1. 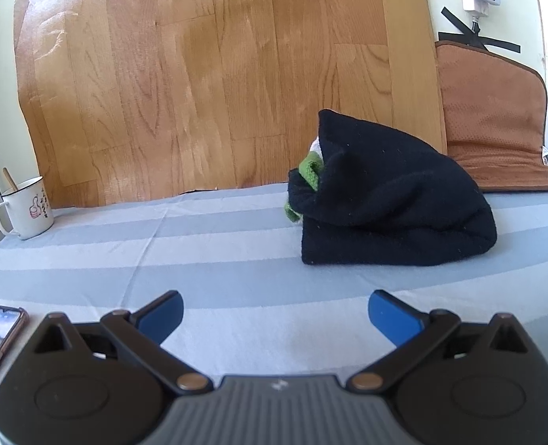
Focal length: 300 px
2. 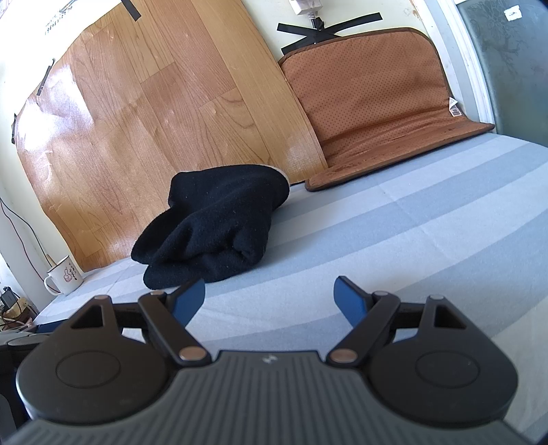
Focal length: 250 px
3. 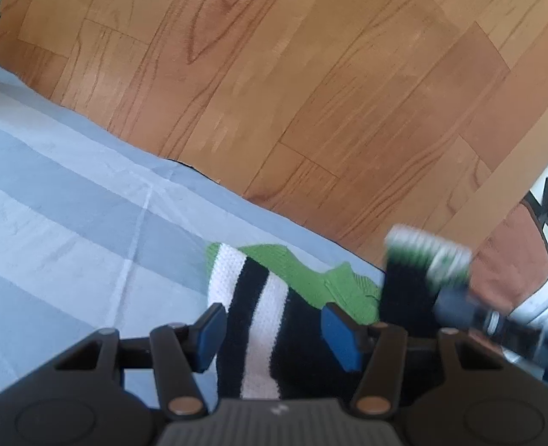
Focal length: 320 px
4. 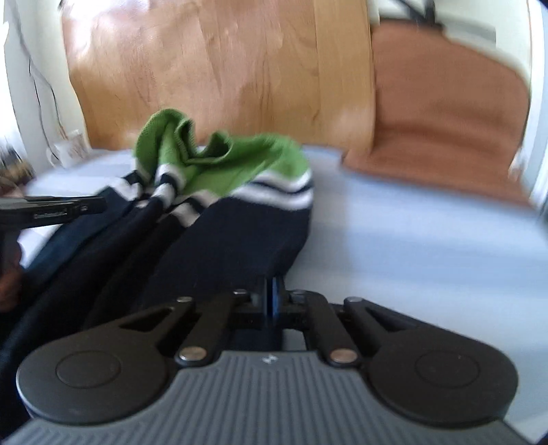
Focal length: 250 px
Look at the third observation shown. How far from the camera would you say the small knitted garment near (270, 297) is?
Roughly 8.7 inches.
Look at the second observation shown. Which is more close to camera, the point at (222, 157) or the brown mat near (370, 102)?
The brown mat near (370, 102).
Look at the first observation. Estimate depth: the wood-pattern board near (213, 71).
Roughly 15.6 inches.
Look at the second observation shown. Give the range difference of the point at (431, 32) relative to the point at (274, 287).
Roughly 5.1 inches.
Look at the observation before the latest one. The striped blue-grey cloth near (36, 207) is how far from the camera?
Roughly 6.9 inches.
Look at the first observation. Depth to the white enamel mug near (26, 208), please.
Roughly 13.6 inches.
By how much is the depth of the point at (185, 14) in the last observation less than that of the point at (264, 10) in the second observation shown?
1.9 inches.
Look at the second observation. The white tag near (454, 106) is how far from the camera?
Roughly 13.8 inches.
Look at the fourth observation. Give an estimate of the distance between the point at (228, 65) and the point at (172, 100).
Roughly 5.0 inches.
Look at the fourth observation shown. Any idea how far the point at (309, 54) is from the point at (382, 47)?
Roughly 4.2 inches.
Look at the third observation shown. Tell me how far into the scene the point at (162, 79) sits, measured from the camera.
Roughly 11.3 inches.
